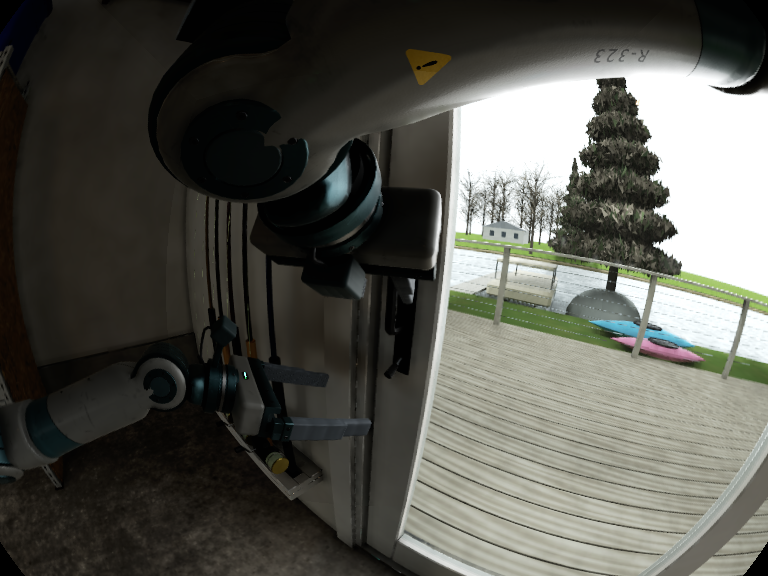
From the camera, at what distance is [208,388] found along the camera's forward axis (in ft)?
0.84

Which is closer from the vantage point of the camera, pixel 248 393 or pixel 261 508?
pixel 248 393

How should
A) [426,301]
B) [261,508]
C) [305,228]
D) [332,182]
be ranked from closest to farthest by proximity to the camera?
[332,182] → [305,228] → [426,301] → [261,508]

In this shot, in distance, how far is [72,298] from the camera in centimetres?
77.1

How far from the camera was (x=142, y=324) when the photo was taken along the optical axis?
3.743 feet

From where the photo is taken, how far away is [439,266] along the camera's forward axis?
0.41 meters

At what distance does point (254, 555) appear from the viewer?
571 millimetres

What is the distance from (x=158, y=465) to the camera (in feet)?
2.67

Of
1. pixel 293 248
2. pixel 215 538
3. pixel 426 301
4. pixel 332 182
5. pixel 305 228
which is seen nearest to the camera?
pixel 332 182

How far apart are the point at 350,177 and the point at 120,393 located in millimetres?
320

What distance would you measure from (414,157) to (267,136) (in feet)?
1.27

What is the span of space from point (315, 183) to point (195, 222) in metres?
1.39

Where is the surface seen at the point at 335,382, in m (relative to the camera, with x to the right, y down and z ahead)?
(-0.099, 0.192, 0.536)

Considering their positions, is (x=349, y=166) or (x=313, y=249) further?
(x=313, y=249)

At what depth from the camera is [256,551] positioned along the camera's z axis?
1.938 feet

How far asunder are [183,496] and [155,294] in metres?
1.06

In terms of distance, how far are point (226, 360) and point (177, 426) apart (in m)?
0.89

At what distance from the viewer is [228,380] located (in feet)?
0.92

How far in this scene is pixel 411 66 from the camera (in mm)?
52

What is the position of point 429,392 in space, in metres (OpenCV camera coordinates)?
(0.081, 0.185, 0.464)

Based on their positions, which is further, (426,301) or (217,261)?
(217,261)

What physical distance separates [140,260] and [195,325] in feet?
1.65

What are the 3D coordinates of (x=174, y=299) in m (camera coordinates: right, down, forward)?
(-1.218, 0.067, 1.294)
